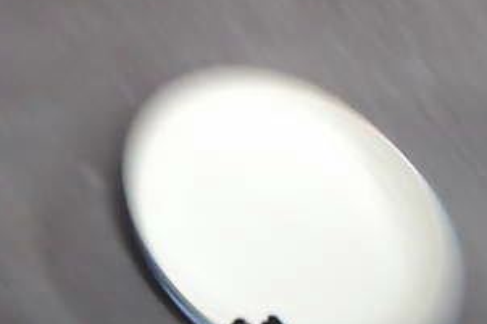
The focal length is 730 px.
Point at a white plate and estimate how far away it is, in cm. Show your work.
Pixel: (271, 202)
Endpoints: (122, 161), (458, 279)
Span in the image = √((458 - 122)² + (279 - 161)²) = 356 px
Physical span ≈ 22.9 cm
Depth = focal length × physical span / span in the image = 730 × 22.9 / 356 = 47.0 cm
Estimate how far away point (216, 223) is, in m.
0.458
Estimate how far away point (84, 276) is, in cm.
41.5
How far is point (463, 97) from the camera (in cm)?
60.1
